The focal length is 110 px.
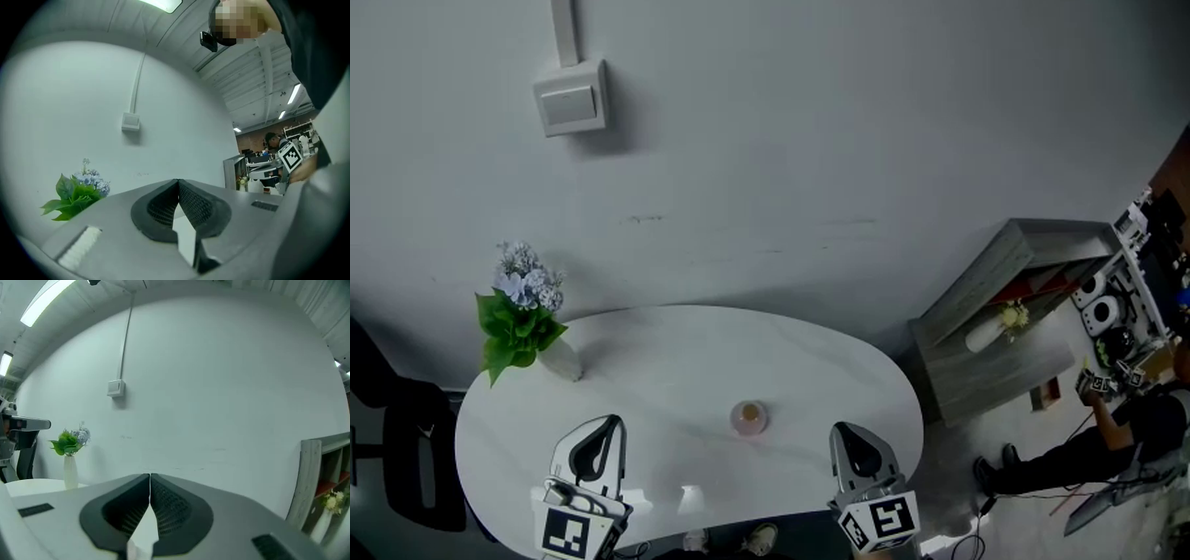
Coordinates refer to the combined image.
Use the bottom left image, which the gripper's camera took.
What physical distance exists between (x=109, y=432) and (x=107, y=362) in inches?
19.05

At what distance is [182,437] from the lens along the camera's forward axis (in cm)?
48.9

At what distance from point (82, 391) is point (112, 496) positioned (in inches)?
33.79

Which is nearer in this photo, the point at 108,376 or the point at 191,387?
the point at 191,387

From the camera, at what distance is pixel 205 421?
489 mm

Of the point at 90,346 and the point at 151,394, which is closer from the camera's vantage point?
the point at 151,394

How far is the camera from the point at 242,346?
1.711 ft

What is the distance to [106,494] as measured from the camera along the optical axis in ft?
0.182

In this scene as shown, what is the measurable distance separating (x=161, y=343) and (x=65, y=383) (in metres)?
0.896

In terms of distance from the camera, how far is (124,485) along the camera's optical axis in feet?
0.236

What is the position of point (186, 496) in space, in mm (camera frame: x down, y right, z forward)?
(52, 9, 65)

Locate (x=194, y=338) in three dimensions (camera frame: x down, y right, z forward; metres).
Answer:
(-0.462, 0.127, 0.554)

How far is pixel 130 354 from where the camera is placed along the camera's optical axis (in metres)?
0.585

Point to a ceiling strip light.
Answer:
(50, 299)

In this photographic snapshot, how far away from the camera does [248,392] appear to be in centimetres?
48.6

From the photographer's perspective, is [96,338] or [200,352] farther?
[96,338]

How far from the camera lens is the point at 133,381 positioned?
0.553 metres

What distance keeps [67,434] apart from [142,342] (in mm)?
673
